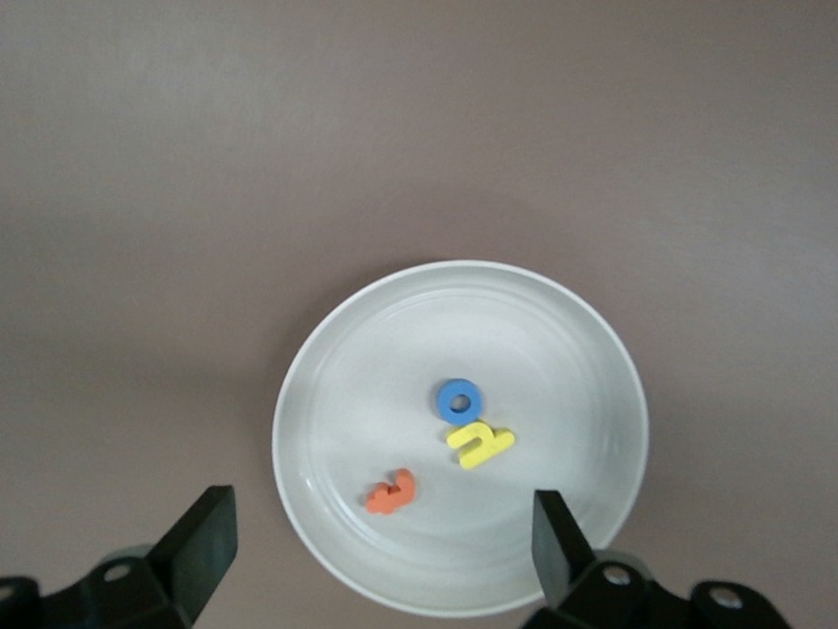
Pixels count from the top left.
sensor-to-beige plate at (406,426) distance: 28.3 centimeters
the beige plate at (406,426) offset left or right of the gripper: right 0.3 centimeters
